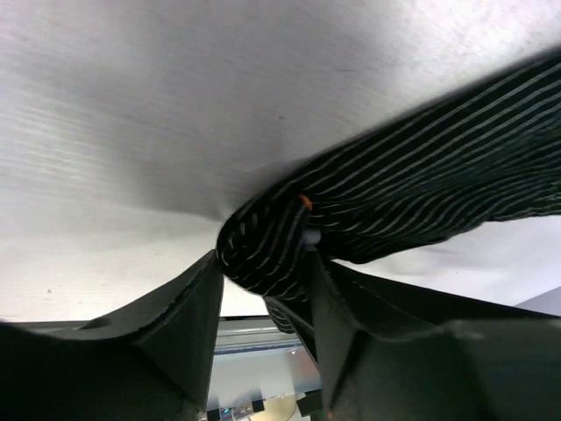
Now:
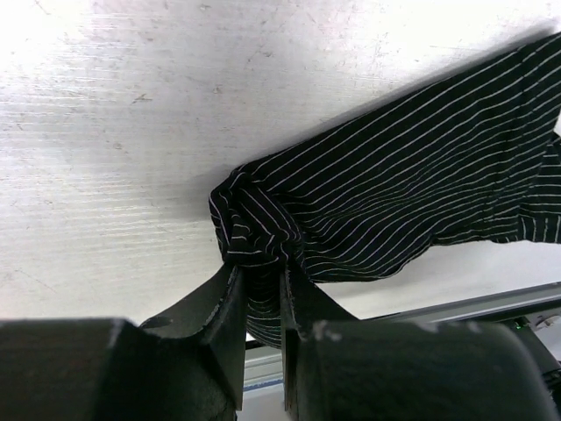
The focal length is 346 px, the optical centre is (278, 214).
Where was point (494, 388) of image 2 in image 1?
on the gripper
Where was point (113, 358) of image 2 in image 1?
on the gripper
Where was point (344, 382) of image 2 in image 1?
on the gripper
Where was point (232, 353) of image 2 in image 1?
on the gripper
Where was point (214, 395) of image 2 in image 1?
on the gripper
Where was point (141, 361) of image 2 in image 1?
on the gripper
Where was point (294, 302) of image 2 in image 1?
on the gripper
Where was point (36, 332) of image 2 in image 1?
on the gripper
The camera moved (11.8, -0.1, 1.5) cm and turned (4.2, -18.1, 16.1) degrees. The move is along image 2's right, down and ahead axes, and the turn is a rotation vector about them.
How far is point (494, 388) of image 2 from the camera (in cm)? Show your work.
Match in image 1: it moves with the camera, so can't triangulate
Depth ≈ 3.0 cm
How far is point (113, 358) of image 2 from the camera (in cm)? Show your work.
Match in image 1: it moves with the camera, so can't triangulate
Depth ≈ 3.3 cm
